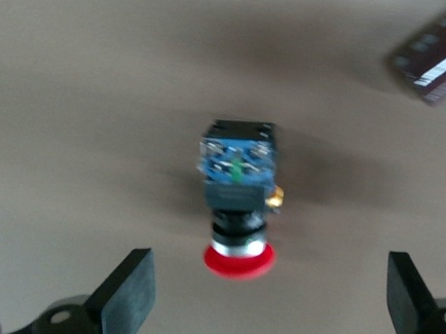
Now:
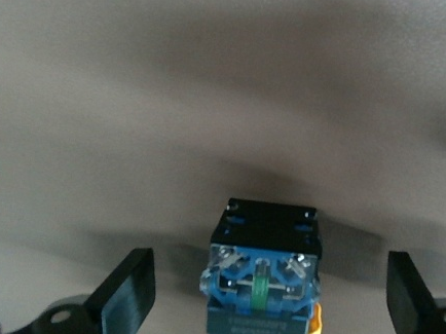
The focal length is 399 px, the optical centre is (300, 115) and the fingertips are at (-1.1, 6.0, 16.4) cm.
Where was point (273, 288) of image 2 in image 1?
[245, 167]
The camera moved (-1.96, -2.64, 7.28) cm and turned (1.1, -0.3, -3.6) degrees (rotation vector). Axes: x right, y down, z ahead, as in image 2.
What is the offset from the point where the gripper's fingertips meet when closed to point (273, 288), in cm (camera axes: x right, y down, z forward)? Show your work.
Match in image 1: (245, 167)
Lens distortion: small
With the camera's turn undone = (245, 167) rotated by (-1.1, 0.3, 3.6) degrees = (244, 171)
Disparity in y = 171 - 288 = -117 px
Pixels from centre = 171 - 115 = 56 px
Depth = (focal length * move down - pixels from centre * move ahead) / disparity = (399 * (-2.64) - 56 * 7.28) / (-117) = (-1053.36 - 407.68) / (-117) = -1461.04 / (-117) = 12.5 cm
Right of the camera = (x - centre x) * depth / focal length = (273 - 300) * 12.5 / 399 = -0.8 cm
Down from the camera = (y - centre y) * depth / focal length = (288 - 115) * 12.5 / 399 = 5.4 cm
From the fingertips = (right, down, depth) - fingertips = (-0.8, 5.4, 12.5) - (-1.1, 6.0, 16.4) = (0.3, -0.6, -3.9) cm
If I closed now, would that point be between the fingertips? maybe
